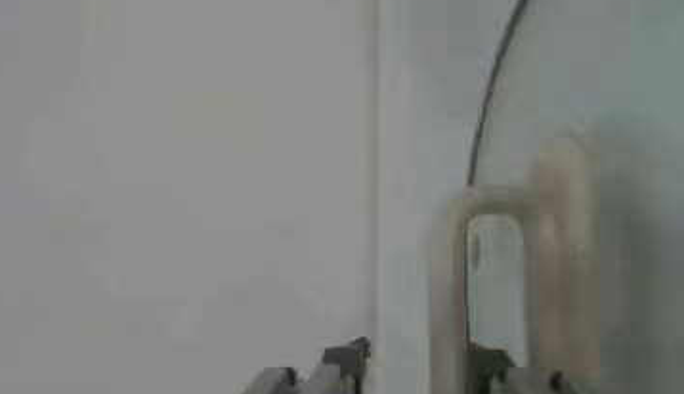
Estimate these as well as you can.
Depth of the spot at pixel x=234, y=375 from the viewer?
57.0 centimeters.

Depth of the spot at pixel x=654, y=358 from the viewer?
18.8 centimeters.

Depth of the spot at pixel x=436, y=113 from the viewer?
38.8 centimeters.

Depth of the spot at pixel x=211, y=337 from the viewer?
56.4 centimeters.

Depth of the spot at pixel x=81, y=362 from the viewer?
55.3 centimeters.

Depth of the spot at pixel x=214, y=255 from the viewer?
55.8 centimeters.

